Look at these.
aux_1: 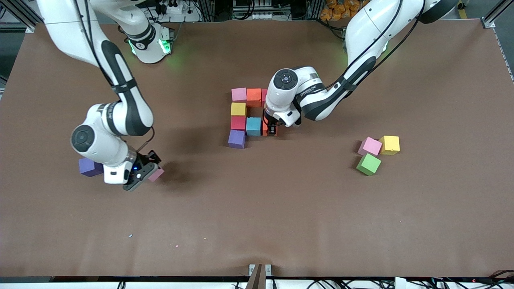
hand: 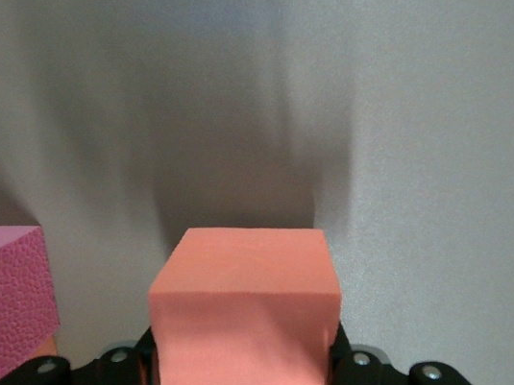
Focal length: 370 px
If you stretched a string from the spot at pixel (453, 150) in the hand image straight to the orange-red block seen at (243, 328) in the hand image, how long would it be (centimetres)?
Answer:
Just about 12.5 cm.
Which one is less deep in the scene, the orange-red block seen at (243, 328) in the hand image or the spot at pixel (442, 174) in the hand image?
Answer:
The orange-red block seen at (243, 328) in the hand image is nearer the lens.
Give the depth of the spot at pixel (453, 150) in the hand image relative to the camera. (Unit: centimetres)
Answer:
16.9 cm, roughly.
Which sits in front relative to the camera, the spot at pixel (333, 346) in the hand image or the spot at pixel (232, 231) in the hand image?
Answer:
Going with the spot at pixel (333, 346) in the hand image.
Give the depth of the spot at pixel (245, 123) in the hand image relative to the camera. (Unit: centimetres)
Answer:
I'd estimate 17.3 cm.
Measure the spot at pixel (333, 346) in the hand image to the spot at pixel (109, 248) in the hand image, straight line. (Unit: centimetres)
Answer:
It's about 12.7 cm.
